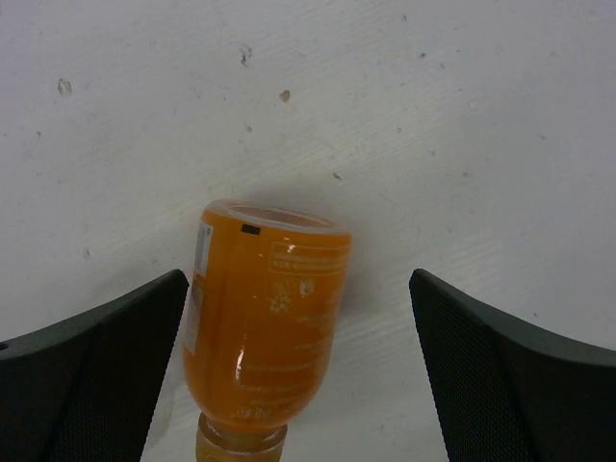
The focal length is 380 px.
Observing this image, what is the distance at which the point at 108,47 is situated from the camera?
0.571 feet

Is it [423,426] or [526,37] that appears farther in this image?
[423,426]

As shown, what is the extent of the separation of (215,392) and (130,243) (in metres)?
0.09

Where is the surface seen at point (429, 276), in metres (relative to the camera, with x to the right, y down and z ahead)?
(0.041, 0.015, 0.133)

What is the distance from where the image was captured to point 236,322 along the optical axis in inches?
5.02

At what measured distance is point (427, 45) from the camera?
177 millimetres

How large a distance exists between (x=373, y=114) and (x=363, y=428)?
0.531ft

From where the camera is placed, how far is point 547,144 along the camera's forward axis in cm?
18.3

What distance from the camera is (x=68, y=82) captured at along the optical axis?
0.576 ft

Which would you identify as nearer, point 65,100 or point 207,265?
point 207,265

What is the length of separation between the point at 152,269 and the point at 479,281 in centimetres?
16.5

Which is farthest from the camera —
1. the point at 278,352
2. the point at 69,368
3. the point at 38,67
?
the point at 38,67

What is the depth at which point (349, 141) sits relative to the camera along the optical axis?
0.18 metres

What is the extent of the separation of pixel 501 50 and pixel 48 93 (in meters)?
0.22

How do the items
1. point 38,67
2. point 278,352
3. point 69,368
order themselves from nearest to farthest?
point 69,368
point 278,352
point 38,67

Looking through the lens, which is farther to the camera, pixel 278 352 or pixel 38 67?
pixel 38 67

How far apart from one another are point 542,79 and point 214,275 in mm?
177

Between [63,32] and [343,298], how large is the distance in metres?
0.18

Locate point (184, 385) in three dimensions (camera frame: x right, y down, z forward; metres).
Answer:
(-0.067, 0.079, 0.193)

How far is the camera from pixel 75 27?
0.567 ft

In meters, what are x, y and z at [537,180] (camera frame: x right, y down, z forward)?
(0.111, -0.027, 0.185)

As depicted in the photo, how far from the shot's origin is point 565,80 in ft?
0.59

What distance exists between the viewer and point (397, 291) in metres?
0.19
